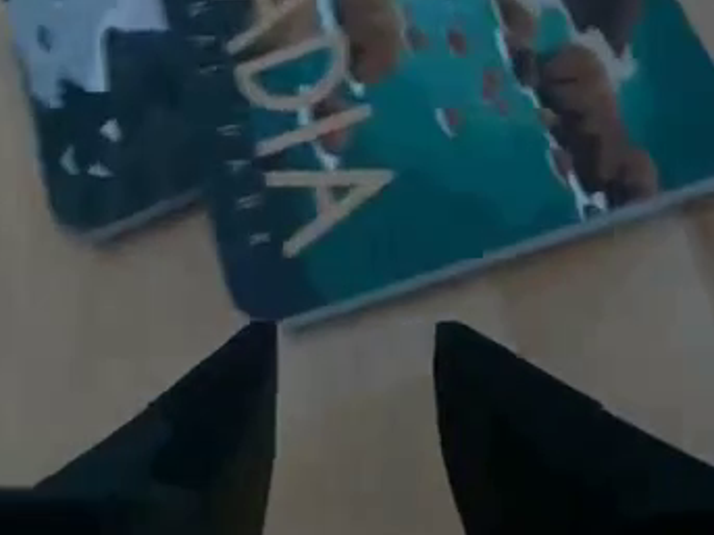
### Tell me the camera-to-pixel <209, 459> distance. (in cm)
Roughly 6.3 centimetres.

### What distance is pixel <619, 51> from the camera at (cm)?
Roughly 14.7 centimetres.

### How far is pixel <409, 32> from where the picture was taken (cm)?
Roughly 15.6 centimetres.

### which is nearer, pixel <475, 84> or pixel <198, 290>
Pixel <475, 84> is nearer.

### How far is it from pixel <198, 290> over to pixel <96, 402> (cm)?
Approximately 4.0 centimetres.

